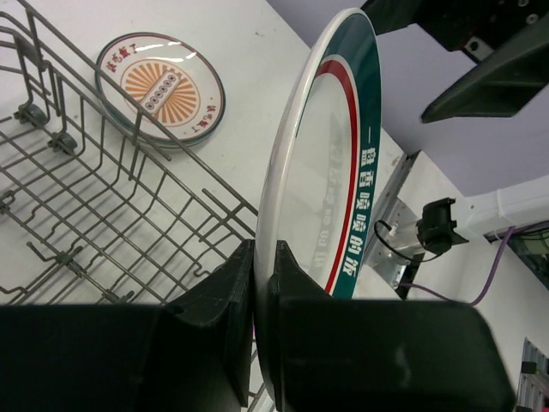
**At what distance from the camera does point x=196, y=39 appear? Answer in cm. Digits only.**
63.7

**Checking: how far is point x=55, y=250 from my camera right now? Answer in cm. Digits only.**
40.7

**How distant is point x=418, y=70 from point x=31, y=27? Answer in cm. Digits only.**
72.1

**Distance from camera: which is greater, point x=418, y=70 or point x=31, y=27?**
point x=418, y=70

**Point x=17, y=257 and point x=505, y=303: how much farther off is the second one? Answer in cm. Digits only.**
46.0

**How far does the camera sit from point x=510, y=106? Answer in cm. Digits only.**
21.0

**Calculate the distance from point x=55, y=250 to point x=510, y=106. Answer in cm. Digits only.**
47.8

